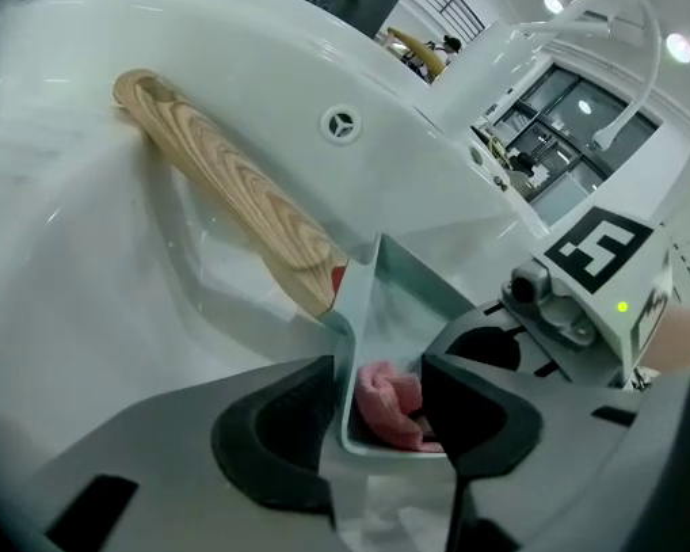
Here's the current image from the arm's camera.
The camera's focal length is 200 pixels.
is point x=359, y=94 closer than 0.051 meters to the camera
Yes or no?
No
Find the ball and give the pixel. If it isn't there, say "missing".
missing
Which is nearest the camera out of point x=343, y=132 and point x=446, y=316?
Point x=343, y=132
